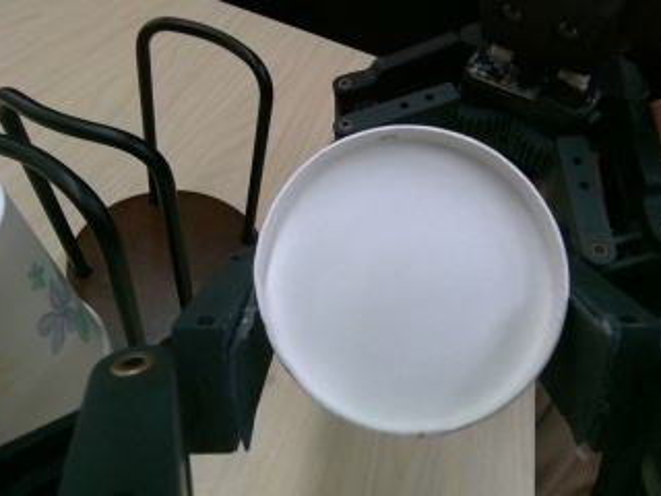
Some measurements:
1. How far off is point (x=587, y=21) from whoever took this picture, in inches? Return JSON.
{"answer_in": 5.1}
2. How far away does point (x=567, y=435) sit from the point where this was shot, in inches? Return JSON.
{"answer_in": 12.0}
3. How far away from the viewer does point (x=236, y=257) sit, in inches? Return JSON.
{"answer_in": 3.8}
